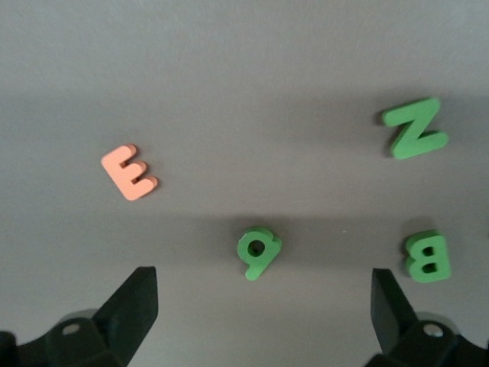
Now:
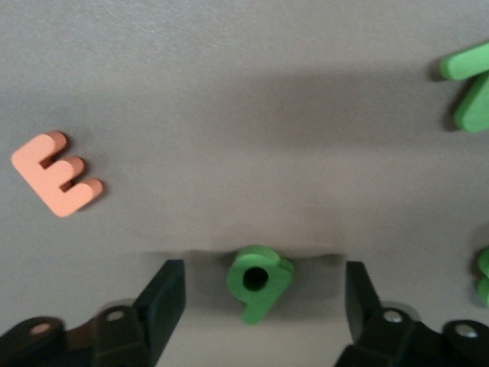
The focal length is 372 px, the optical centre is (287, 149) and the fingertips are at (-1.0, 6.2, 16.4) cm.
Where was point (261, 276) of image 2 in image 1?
[260, 246]
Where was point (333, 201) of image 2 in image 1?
[311, 199]
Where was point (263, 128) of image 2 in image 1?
[267, 148]
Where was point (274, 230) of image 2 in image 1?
[270, 215]
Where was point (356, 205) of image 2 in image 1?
[326, 202]
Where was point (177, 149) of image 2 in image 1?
[209, 158]
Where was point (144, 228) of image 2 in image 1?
[183, 210]
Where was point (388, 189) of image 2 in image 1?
[346, 193]
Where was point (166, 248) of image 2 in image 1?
[196, 224]
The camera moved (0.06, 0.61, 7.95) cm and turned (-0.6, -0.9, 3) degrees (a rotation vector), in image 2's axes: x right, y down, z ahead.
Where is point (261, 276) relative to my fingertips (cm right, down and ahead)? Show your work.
Same point in image 1: (260, 246)
Lens distortion: small
Without the rotation = (260, 246) rotated by (0.6, 0.9, -3) degrees = (271, 243)
Shift in y = 243 - 276 = -33 px
Pixels from centre = 243 - 149 = 94 px
Depth = (focal length × move down - pixels from centre × move ahead) / shift = (372 × 0.61 - 94 × 7.95) / (-33) = (226.92 - 747.3) / (-33) = -520.38 / (-33) = 15.8 cm
Right of the camera = (x - centre x) × depth / focal length = (261 - 287) × 15.8 / 372 = -1.1 cm
Down from the camera = (y - centre y) × depth / focal length = (276 - 149) × 15.8 / 372 = 5.4 cm
From the fingertips = (right, down, depth) - fingertips = (-1.1, 5.4, 15.8) - (-1.0, 6.2, 16.4) = (-0.1, -0.8, -0.6) cm
Is that point where the fingertips would close? yes
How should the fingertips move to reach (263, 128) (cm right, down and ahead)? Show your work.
Same point in image 1: (267, 148)
Lens distortion: small
Without the rotation = (267, 148) rotated by (0.6, 0.9, -3) degrees = (273, 145)
Shift in y = 145 - 128 = 17 px
Pixels from centre = 145 - 149 = -4 px
Depth = (focal length × move down - pixels from centre × move ahead) / shift = (372 × 0.61 - (-4) × 7.95) / 17 = (226.92 - (-31.8)) / 17 = 258.72 / 17 = 15.2 cm
Right of the camera = (x - centre x) × depth / focal length = (263 - 287) × 15.2 / 372 = -1.0 cm
Down from the camera = (y - centre y) × depth / focal length = (128 - 149) × 15.2 / 372 = -0.9 cm
From the fingertips = (right, down, depth) - fingertips = (-1.0, -0.9, 15.2) - (-1.0, 6.2, 16.4) = (0.0, -7.1, -1.2) cm
Is that point where the fingertips would close? no
